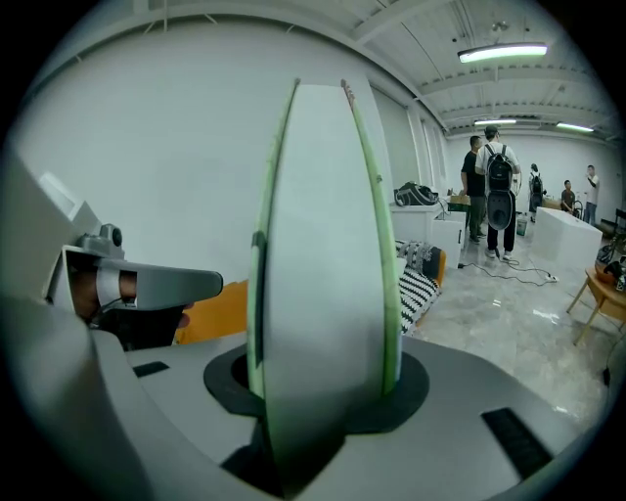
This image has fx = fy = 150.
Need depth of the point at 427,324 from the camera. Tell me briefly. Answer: From the viewpoint of this photo, the point at 427,324 is 35.5 inches away.
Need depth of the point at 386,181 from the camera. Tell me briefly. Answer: From the viewpoint of this photo, the point at 386,181 is 57.9 inches away.
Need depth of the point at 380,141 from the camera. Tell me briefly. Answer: From the viewpoint of this photo, the point at 380,141 is 52.4 inches away.
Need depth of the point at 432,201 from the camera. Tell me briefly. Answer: From the viewpoint of this photo, the point at 432,201 is 47.2 inches away.
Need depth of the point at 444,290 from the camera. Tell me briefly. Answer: From the viewpoint of this photo, the point at 444,290 is 46.0 inches away.
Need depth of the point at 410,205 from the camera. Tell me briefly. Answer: From the viewpoint of this photo, the point at 410,205 is 49.8 inches away.
